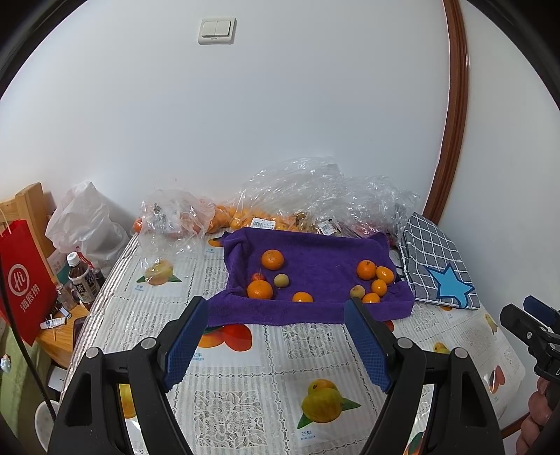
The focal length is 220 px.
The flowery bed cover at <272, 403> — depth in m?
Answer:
There isn't a flowery bed cover in this view.
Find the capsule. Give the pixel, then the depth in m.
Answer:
The camera can't see the capsule from here.
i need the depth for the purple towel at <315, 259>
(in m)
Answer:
About 0.459m.
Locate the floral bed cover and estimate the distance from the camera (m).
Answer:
I don't see a floral bed cover.
